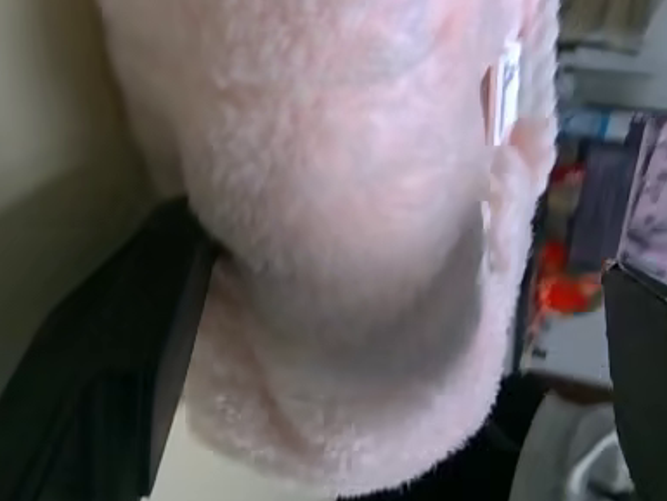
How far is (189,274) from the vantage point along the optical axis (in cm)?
10.0

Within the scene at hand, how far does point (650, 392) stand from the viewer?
0.321ft

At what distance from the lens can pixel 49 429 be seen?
0.264 feet

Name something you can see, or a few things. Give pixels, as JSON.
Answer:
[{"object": "towel", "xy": [345, 132]}]

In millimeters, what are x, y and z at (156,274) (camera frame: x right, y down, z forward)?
(-25, 3, 98)

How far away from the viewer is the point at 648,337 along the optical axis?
0.10 m

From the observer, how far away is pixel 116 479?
92mm

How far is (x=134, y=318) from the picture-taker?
3.65 inches

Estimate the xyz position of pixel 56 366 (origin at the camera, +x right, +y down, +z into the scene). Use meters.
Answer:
(-0.034, 0.014, 0.087)

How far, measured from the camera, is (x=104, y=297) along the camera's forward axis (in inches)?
3.74

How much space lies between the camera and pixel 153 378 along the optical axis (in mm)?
89
